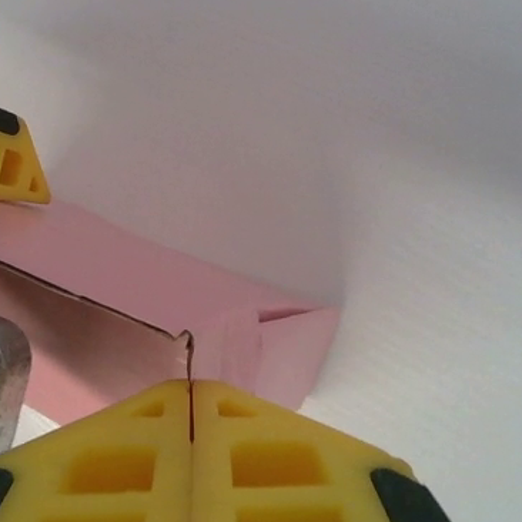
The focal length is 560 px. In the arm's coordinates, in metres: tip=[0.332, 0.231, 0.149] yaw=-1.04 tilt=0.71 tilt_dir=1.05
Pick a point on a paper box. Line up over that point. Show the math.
Paper box: at (33, 256)
Going straight down, the gripper lands at: (309, 341)
Gap right in the picture ≈ -0.047 m
Gap up in the picture ≈ 0.026 m
Picture right, in the arm's axes = (cos(yaw), sin(yaw)) = (cos(-1.04), sin(-1.04)) = (0.506, -0.862)
Picture up, in the arm's axes = (-sin(yaw), cos(yaw)) = (0.862, 0.506)
Move = gap right * picture right + gap up * picture up = -0.047 * (0.506, -0.862) + 0.026 * (0.862, 0.506) = (-0.001, 0.054) m
New position = tip + move = (0.332, 0.231) + (-0.001, 0.054) = (0.331, 0.285) m
Distance to move = sqrt((-0.001)^2 + 0.054^2) = 0.054 m
Lined up already (within 0.02 m)? 0.054 >= 0.02, so no
